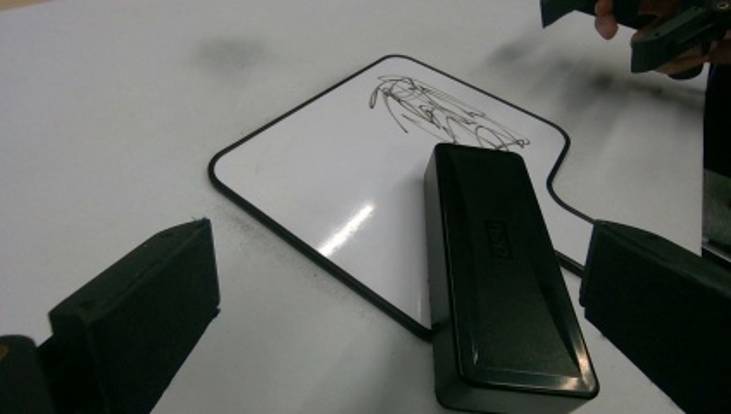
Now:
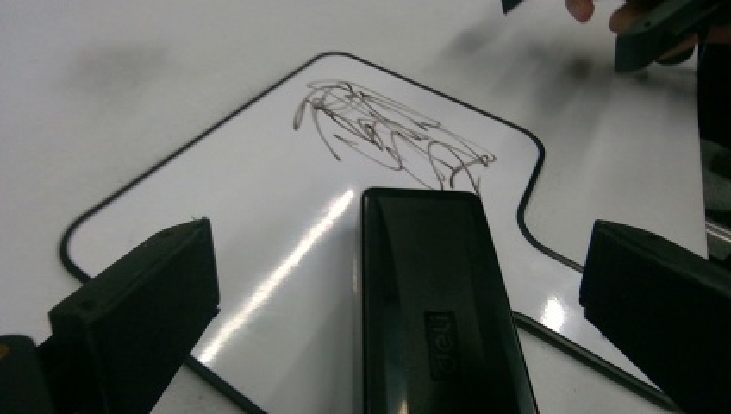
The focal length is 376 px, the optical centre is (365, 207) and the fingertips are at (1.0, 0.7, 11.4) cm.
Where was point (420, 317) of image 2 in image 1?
[481, 222]
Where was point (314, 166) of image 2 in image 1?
[387, 135]
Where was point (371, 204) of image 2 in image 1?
[441, 153]
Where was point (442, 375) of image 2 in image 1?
[498, 256]
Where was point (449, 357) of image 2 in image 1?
[502, 247]
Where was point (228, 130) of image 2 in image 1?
[318, 105]
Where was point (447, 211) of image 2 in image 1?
[499, 163]
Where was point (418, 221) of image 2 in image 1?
[477, 167]
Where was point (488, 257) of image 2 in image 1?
[530, 195]
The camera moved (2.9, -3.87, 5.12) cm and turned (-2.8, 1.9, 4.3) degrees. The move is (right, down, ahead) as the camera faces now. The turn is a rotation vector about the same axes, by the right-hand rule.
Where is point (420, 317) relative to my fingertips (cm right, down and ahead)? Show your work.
Match in image 1: (481, 222)
Lens distortion: small
Corrected for the turn = (481, 222) rotated by (2.8, -1.9, -4.3) degrees = (468, 195)
Parallax in y = 195 - 317 = -122 px
Pixels from centre = 195 - 207 = -12 px
Depth = (focal length × move down - pixels from centre × move ahead) / parallax = (376 × (-3.87) - (-12) × 5.12) / (-122) = (-1455.12 - (-61.44)) / (-122) = -1393.68 / (-122) = 11.4 cm
Right of the camera = (x - centre x) × depth / focal length = (420 - 365) × 11.4 / 376 = 1.7 cm
Down from the camera = (y - centre y) × depth / focal length = (317 - 207) × 11.4 / 376 = 3.3 cm
From the fingertips = (right, down, depth) - fingertips = (1.7, 3.3, 11.4) - (1.0, 0.7, 11.4) = (0.7, 2.6, 0.0) cm
Would closing now pinch that exact spot? no
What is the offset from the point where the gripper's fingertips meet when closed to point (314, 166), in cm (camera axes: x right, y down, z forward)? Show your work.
Match in image 1: (387, 135)
Lens distortion: small
Corrected for the turn = (387, 135) rotated by (2.8, -1.9, -4.3) degrees = (368, 115)
Parallax in x = 368 - 314 = 54 px
Pixels from centre = 368 - 365 = 3 px
Depth = (focal length × move right - pixels from centre × move ahead) / parallax = (376 × 2.9 - 3 × 5.12) / 54 = (1090.4 - 15.36) / 54 = 1075.04 / 54 = 19.9 cm
Right of the camera = (x - centre x) × depth / focal length = (314 - 365) × 19.9 / 376 = -2.7 cm
Down from the camera = (y - centre y) × depth / focal length = (166 - 207) × 19.9 / 376 = -2.2 cm
From the fingertips = (right, down, depth) - fingertips = (-2.7, -2.2, 19.9) - (1.0, 0.7, 11.4) = (-3.7, -2.9, 8.5) cm
Would closing now pinch that exact spot? no
